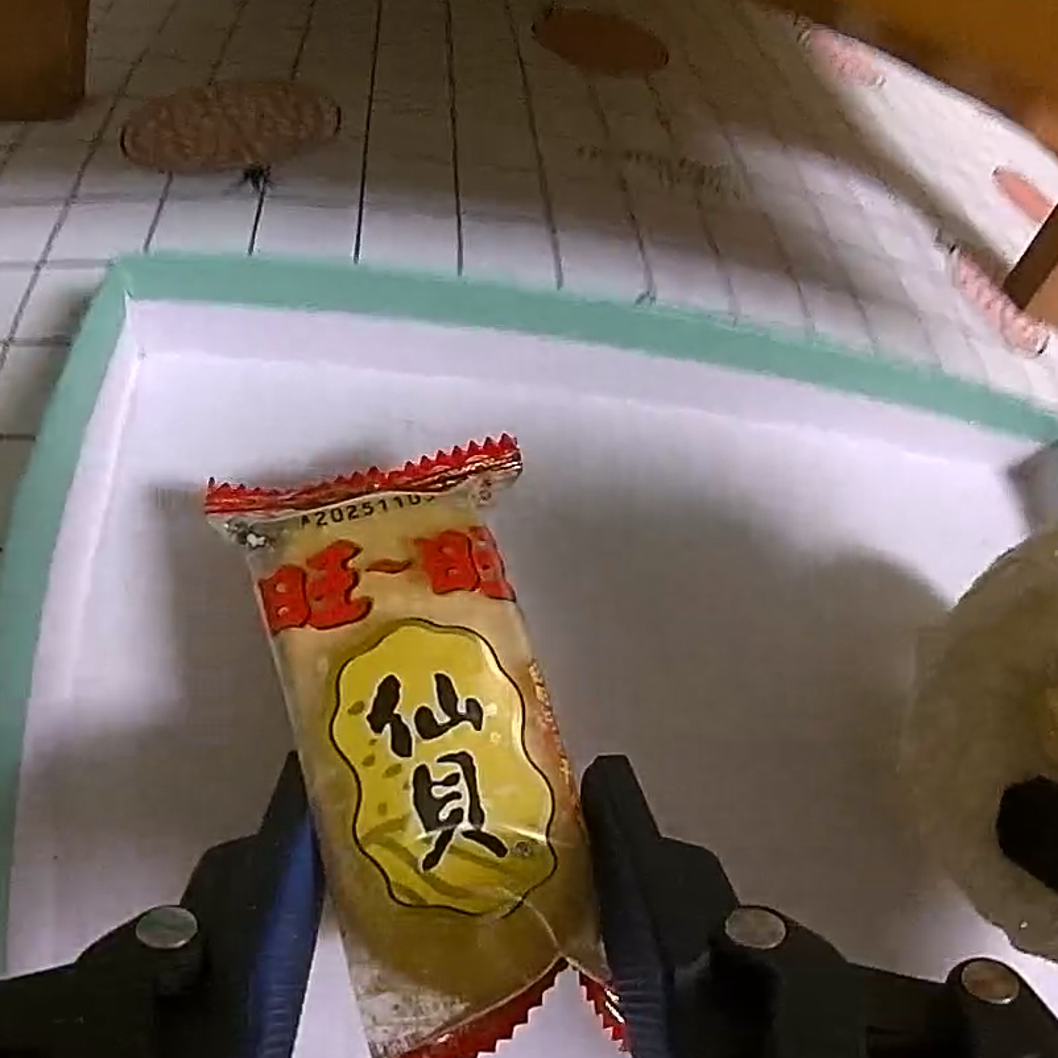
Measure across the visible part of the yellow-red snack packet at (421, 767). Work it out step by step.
Actual size ≈ 3.5 cm
Edge pixels: (307, 787), (560, 744)
Apparent size = √((560 − 307)² + (787 − 744)²) = 257 px
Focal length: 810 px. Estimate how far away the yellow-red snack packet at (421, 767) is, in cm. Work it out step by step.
Distance = focal length × actual size ÷ apparent size = 810 × 3.5 ÷ 257 = 11.0 cm
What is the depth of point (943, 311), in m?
0.265
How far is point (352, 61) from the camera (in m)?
0.258
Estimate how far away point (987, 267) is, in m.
0.296
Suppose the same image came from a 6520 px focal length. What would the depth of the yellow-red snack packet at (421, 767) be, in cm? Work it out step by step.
Distance = focal length × actual size ÷ apparent size = 6520 × 3.5 ÷ 257 = 88.8 cm
